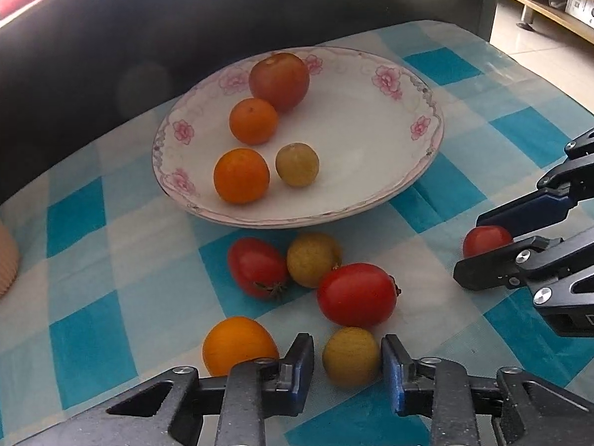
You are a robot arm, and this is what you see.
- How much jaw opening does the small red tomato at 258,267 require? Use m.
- ~0.034 m.
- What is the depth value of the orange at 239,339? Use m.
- ~0.142 m.
